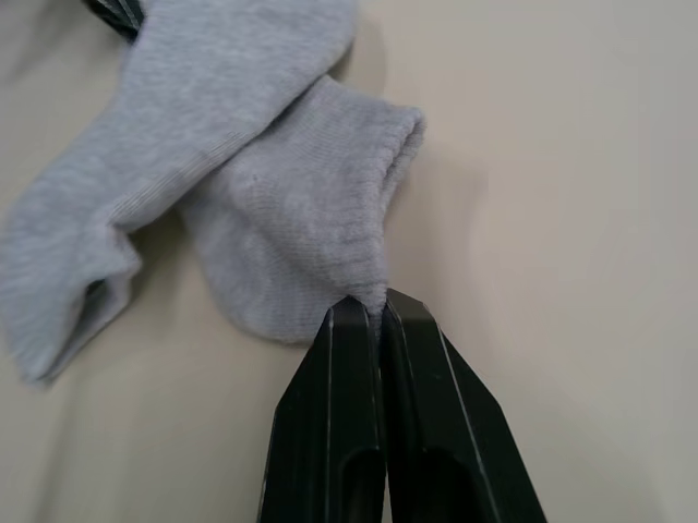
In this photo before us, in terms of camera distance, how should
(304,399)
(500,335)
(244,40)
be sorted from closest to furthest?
(304,399)
(500,335)
(244,40)

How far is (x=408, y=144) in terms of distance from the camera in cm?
12.0

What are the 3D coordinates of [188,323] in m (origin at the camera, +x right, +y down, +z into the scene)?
(-0.048, 0.019, 0.127)

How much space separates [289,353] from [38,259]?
81 millimetres

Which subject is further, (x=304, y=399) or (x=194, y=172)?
(x=194, y=172)

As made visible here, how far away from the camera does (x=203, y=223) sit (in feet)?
0.42

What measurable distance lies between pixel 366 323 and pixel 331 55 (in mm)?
109

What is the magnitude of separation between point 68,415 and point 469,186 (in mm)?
138

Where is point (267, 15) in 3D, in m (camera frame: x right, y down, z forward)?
(-0.030, -0.090, 0.156)

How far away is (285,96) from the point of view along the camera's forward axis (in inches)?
5.30

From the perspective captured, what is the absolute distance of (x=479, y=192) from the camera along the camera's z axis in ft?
0.40

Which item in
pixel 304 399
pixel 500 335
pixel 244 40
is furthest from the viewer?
pixel 244 40

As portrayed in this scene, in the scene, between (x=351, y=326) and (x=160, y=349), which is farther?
(x=160, y=349)

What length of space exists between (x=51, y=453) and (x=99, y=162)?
8.8cm

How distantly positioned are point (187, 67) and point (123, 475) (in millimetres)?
130

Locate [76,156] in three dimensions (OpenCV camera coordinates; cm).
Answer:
(-8.8, -3.3, 13.7)

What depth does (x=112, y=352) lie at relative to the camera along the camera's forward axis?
129 millimetres

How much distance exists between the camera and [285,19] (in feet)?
0.51

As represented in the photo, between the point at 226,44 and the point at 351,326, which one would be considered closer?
the point at 351,326

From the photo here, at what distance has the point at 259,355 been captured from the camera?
11.8 cm

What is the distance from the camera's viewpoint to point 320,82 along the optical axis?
14.0 cm

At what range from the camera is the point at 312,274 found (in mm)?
100
